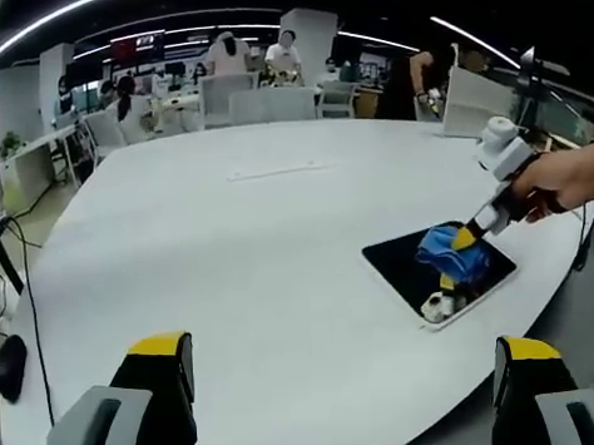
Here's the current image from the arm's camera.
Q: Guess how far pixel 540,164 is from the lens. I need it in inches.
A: 8.4 inches
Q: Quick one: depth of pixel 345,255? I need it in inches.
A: 15.3 inches
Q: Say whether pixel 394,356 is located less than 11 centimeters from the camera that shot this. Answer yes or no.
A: No
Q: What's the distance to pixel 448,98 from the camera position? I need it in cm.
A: 99.6 centimeters
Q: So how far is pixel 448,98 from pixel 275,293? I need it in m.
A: 1.190 meters
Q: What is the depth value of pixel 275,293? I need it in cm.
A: 32.9 centimeters
